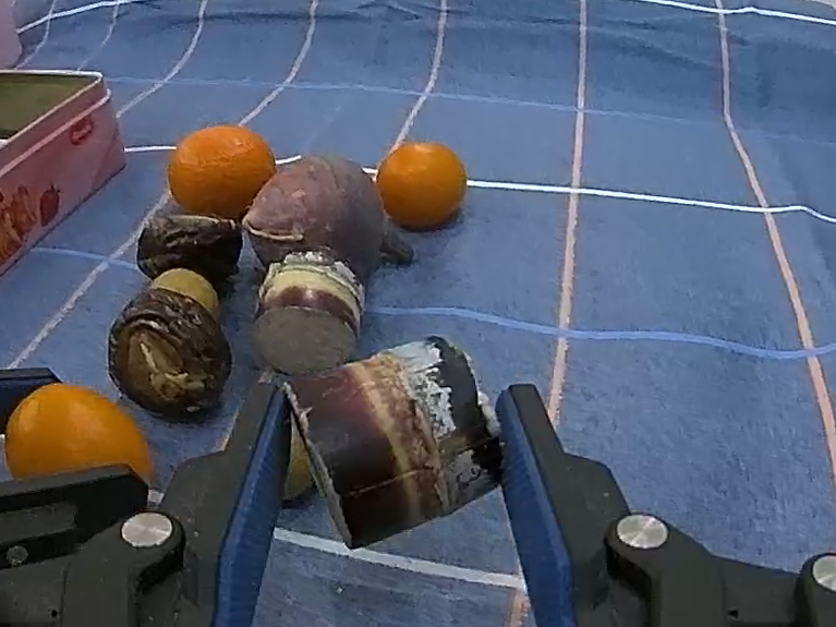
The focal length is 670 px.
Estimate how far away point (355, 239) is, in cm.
21.8
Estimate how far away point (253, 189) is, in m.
0.27
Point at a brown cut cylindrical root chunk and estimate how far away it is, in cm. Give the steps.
Position in the image: (400, 434)
Opposite edges: (313, 468), (485, 404)
Size in the image = √((485 − 313)² + (468 − 404)²) = 184 px
Actual size ≈ 3.0 cm
Depth = focal length × actual size / size in the image = 670 × 3.0 / 184 = 10.9 cm
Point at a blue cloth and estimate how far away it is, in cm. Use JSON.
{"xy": [800, 365], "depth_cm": 18.7}
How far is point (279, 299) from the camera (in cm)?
19.1
